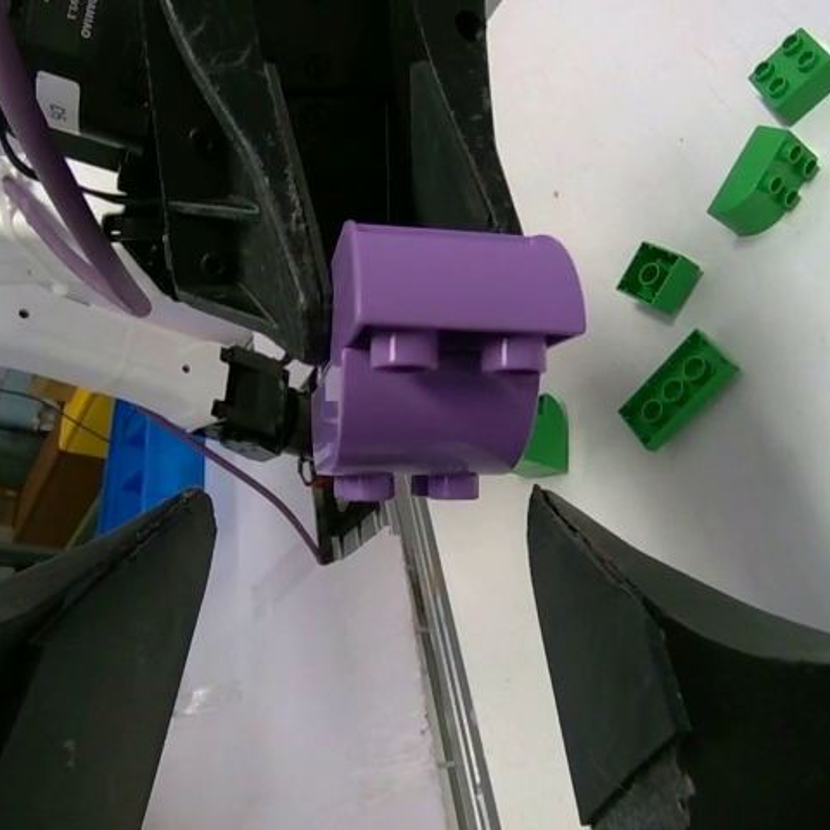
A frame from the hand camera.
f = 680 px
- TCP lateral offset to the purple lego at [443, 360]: Right 0.5 in
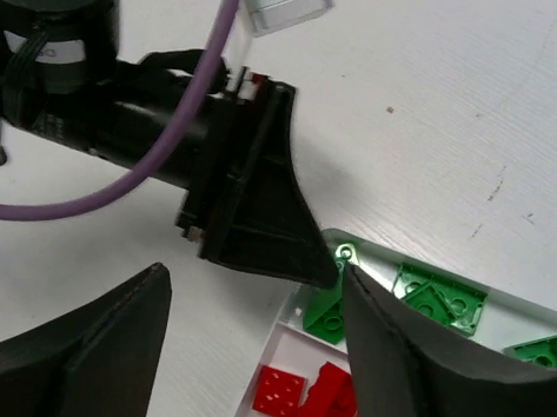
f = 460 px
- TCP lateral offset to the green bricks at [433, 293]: Right 4.8 in
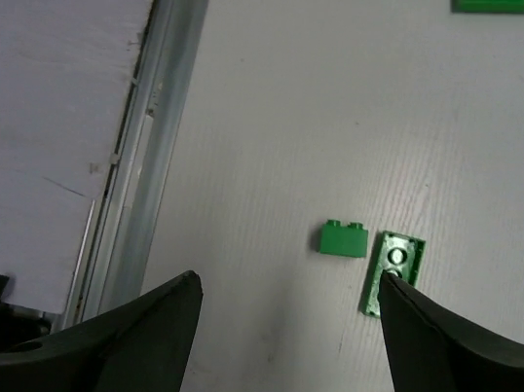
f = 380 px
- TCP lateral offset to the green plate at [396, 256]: Right 2.9 in
